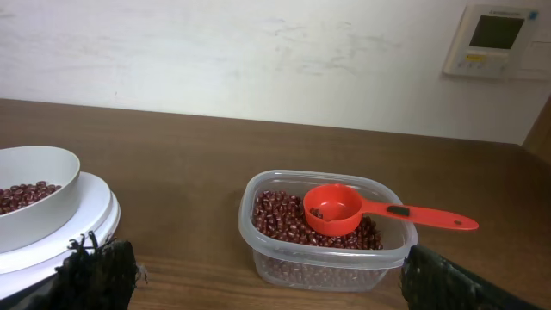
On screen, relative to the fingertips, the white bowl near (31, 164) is higher.
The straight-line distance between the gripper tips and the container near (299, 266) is 160 millimetres.
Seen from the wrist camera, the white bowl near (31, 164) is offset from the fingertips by 264 millimetres to the left.
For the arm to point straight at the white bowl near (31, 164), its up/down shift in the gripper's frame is 63 millimetres down.
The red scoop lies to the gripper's right.
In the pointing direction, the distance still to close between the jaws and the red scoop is 175 millimetres.
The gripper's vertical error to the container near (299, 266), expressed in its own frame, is 117 millimetres down.
